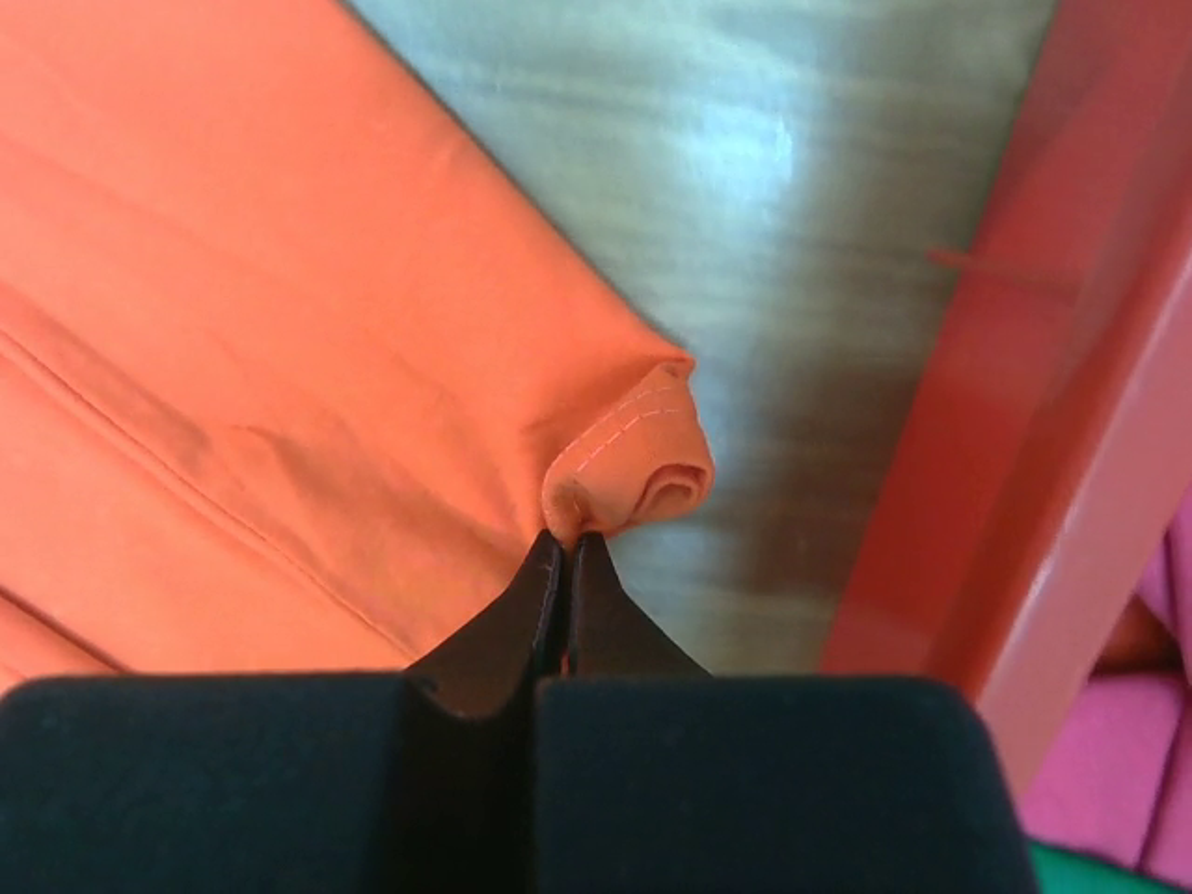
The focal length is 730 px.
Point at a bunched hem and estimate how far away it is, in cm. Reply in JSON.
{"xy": [634, 470], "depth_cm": 14.2}
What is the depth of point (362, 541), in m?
0.17
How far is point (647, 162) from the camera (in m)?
0.14
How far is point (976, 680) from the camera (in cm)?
9.1
